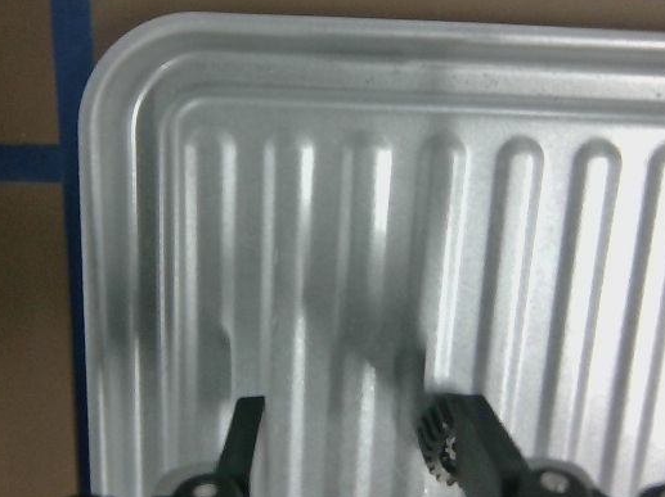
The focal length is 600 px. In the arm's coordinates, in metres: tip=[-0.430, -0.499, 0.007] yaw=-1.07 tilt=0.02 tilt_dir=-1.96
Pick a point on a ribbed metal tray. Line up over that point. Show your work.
Ribbed metal tray: at (346, 217)
Where the gripper would land: (356, 405)
Offset right in the image ≈ -0.002 m
Offset up in the image ≈ 0.056 m
Image right, in the arm's axes = (cos(yaw), sin(yaw)) = (cos(-1.07), sin(-1.07)) = (0.480, -0.877)
Image up, in the arm's axes = (-sin(yaw), cos(yaw)) = (0.877, 0.480)
Move = offset right × image right + offset up × image up = -0.002 × (0.480, -0.877) + 0.056 × (0.877, 0.480) = (0.048, 0.029) m
New position = tip + move = (-0.430, -0.499) + (0.048, 0.029) = (-0.382, -0.470) m
Distance to move = √(0.048² + 0.029²) = 0.056 m
Lined up before moving (within 0.02 m)? 0.056 ≥ 0.02, so no
